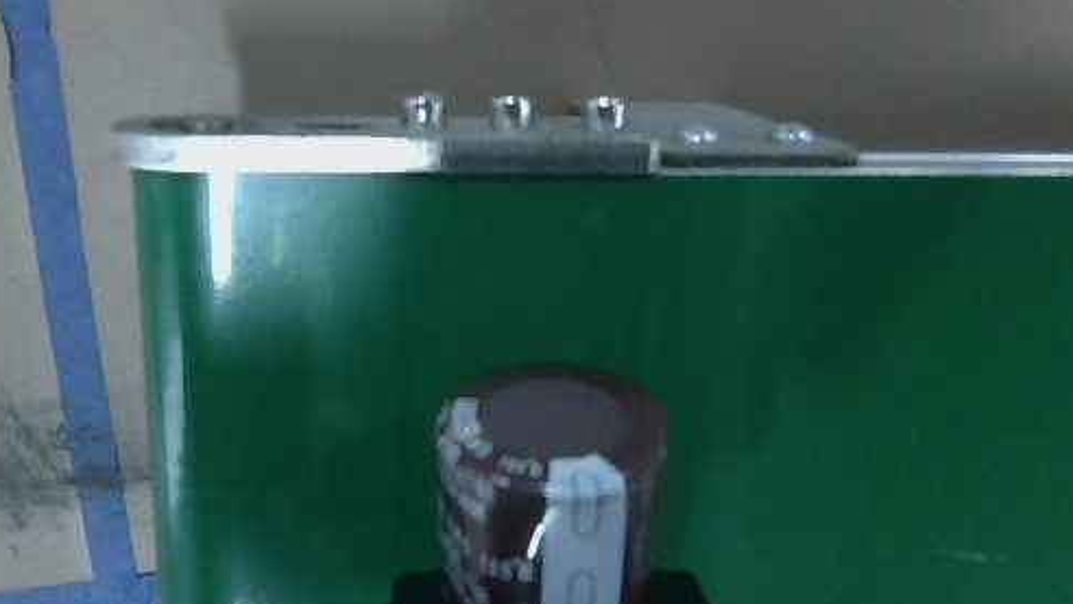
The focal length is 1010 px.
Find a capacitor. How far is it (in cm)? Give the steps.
Pixel: (552, 450)
Opposite edges: (445, 578), (648, 578)
Size in the image = 648 - 445 = 203 px
Physical size ~ 2.7 cm
Distance from the camera = focal length * physical size / size in the image = 1010 * 2.7 / 203 = 13.4 cm
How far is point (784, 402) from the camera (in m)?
0.165
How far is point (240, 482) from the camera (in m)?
0.160
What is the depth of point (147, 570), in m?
0.235
